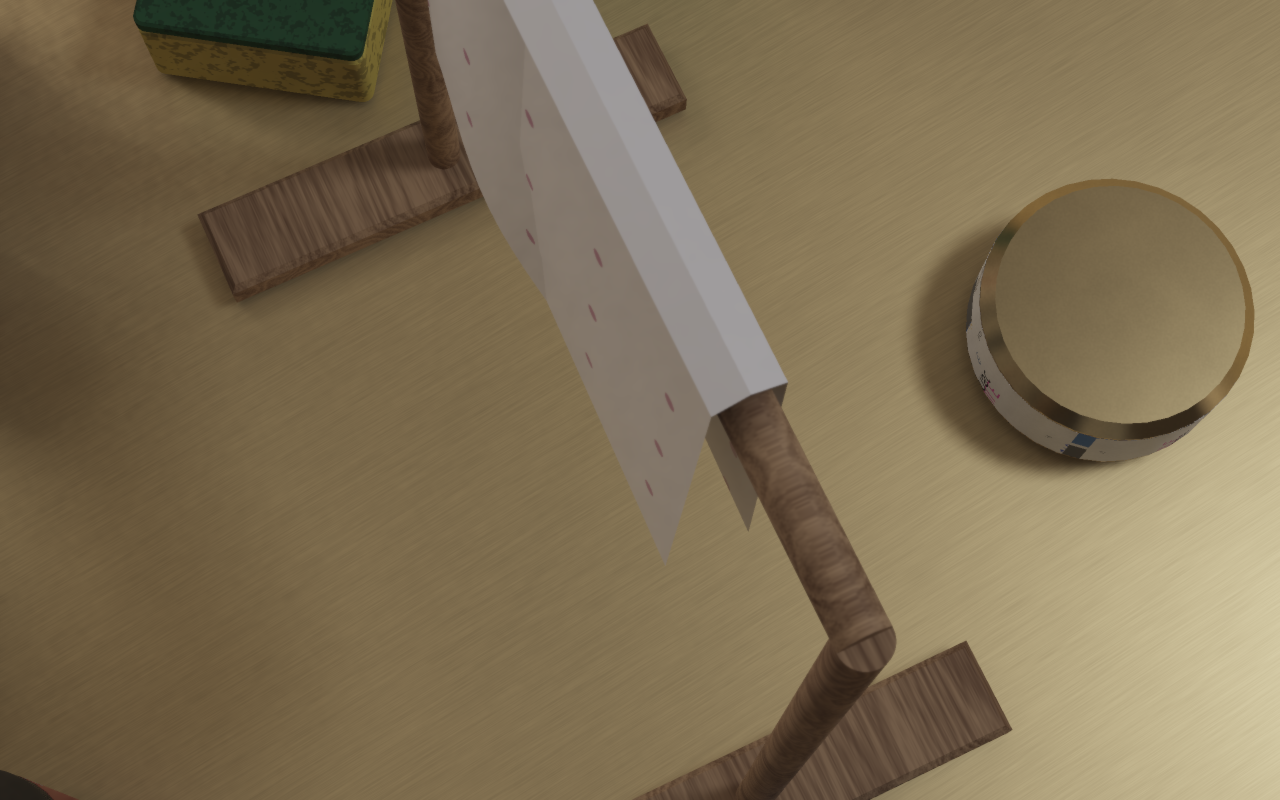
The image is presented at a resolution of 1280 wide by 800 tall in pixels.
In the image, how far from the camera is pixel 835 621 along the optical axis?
0.356 metres

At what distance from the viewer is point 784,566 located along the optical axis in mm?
661

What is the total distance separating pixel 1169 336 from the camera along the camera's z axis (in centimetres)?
64.7

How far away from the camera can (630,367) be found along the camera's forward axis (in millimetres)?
416

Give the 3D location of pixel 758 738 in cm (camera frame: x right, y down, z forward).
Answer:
(3.6, 10.3, 64.6)

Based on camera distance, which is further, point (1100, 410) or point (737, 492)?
point (1100, 410)

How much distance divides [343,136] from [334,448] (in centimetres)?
10.6

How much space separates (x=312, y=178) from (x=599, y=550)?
152mm

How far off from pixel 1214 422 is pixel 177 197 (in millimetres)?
343

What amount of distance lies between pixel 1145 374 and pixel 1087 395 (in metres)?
0.019

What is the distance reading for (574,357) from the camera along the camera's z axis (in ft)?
1.588

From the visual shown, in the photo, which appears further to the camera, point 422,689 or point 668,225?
point 422,689

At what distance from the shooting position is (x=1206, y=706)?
651 mm

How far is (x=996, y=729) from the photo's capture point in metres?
0.636

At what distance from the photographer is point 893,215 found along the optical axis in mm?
694

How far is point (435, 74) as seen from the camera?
61.5 centimetres

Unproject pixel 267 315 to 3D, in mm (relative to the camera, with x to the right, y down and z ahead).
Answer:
(-120, -27, 681)

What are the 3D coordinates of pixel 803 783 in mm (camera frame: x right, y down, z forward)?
(49, 114, 631)

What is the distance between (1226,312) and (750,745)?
0.197m

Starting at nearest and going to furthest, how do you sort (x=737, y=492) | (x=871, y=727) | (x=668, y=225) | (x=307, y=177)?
(x=668, y=225)
(x=737, y=492)
(x=871, y=727)
(x=307, y=177)

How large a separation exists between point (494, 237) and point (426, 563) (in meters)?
0.110

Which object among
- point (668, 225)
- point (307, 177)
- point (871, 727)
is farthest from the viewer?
point (307, 177)

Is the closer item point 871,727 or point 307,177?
point 871,727
